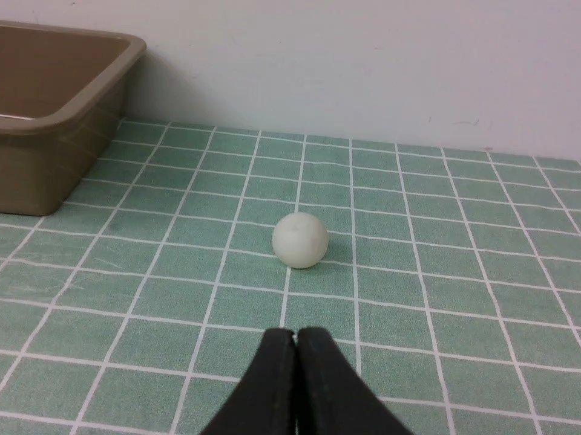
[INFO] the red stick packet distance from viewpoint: Not in frame
